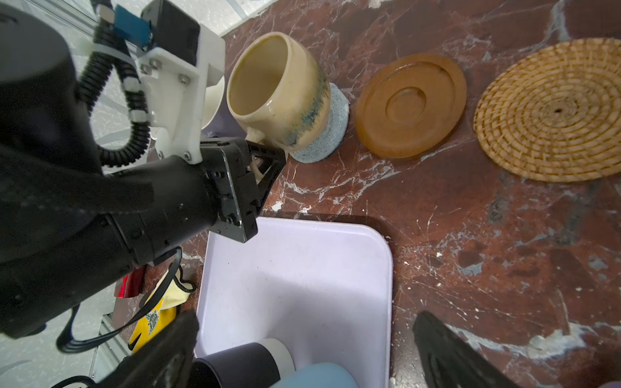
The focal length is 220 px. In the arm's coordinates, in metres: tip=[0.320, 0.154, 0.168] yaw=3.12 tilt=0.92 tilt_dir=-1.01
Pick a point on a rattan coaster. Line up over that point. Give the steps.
Rattan coaster: at (548, 109)
Spot straight below the gripper: (388, 285)
Gap right in the picture: about 0.134 m
Gap up in the picture: about 0.129 m
Picture right, in the arm's axes = (cos(yaw), sin(yaw)) = (cos(3.12), sin(3.12)) = (-1.000, 0.022)
Picture up, in the arm's axes = (-sin(yaw), cos(yaw)) = (-0.022, -1.000)
Move = gap right * picture right + gap up * picture up = 0.134 * (-1.000, 0.022) + 0.129 * (-0.022, -1.000) = (-0.137, -0.126) m
Goal = tip + move = (0.320, 0.154) + (-0.137, -0.126) = (0.183, 0.028) m
Length of the move = sqrt((-0.137)^2 + (-0.126)^2) = 0.186 m
Lined up before the move (within 0.02 m)? 0.186 >= 0.02, so no
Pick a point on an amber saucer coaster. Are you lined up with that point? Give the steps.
Amber saucer coaster: at (410, 104)
Spot straight below the gripper: (388, 285)
Gap right in the picture: about 0.040 m
Gap up in the picture: about 0.172 m
Picture right, in the arm's axes = (cos(yaw), sin(yaw)) = (cos(3.12), sin(3.12)) = (-1.000, 0.022)
Picture up, in the arm's axes = (-sin(yaw), cos(yaw)) = (-0.022, -1.000)
Move = gap right * picture right + gap up * picture up = 0.040 * (-1.000, 0.022) + 0.172 * (-0.022, -1.000) = (-0.044, -0.171) m
Goal = tip + move = (0.320, 0.154) + (-0.044, -0.171) = (0.276, -0.017) m
Length of the move = sqrt((-0.044)^2 + (-0.171)^2) = 0.177 m
Lined up (within 0.02 m)? 0.177 >= 0.02, so no
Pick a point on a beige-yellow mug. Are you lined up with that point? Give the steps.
Beige-yellow mug: at (279, 86)
Spot straight below the gripper: (388, 285)
Gap right in the picture: about -0.044 m
Gap up in the picture: about 0.155 m
Picture right, in the arm's axes = (cos(yaw), sin(yaw)) = (cos(3.12), sin(3.12)) = (-1.000, 0.022)
Picture up, in the arm's axes = (-sin(yaw), cos(yaw)) = (-0.022, -1.000)
Move = gap right * picture right + gap up * picture up = -0.044 * (-1.000, 0.022) + 0.155 * (-0.022, -1.000) = (0.041, -0.156) m
Goal = tip + move = (0.320, 0.154) + (0.041, -0.156) = (0.361, -0.002) m
Length of the move = sqrt(0.041^2 + (-0.156)^2) = 0.161 m
Lined up (within 0.02 m)? 0.161 >= 0.02, so no
